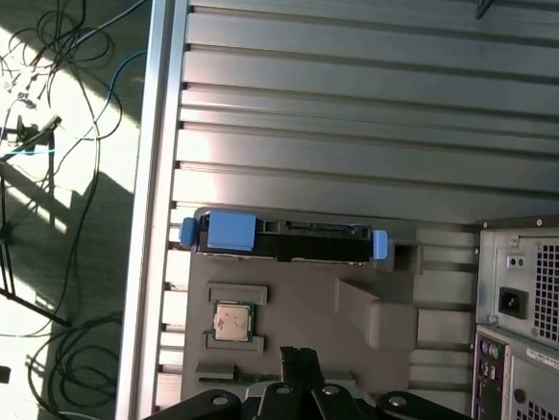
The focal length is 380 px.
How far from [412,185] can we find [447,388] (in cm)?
20.5

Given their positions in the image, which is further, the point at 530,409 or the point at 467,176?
the point at 467,176

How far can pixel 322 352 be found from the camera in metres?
0.361

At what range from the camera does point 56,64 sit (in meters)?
1.203

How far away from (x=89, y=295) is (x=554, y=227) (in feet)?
3.999

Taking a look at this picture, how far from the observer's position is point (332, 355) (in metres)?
0.362

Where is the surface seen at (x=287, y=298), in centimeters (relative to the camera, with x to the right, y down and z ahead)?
(0.8, 8.5, 36.3)

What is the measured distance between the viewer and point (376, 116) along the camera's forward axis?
38.9 centimetres

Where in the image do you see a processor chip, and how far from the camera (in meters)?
(233, 321), 0.347 meters

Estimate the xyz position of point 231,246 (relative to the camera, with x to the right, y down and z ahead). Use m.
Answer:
(-0.027, 0.021, 0.213)

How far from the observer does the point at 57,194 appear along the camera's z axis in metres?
1.182

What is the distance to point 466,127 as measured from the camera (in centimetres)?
39.4

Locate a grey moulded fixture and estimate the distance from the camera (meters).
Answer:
(367,311), 0.244 meters

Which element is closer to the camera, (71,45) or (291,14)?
(291,14)

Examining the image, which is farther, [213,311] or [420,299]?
[420,299]

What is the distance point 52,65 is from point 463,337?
1.364m

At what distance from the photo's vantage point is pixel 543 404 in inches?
11.00

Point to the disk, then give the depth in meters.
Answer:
[284, 236], 0.219 meters

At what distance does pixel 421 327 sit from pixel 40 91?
1313mm

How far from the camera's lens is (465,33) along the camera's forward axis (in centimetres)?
40.2
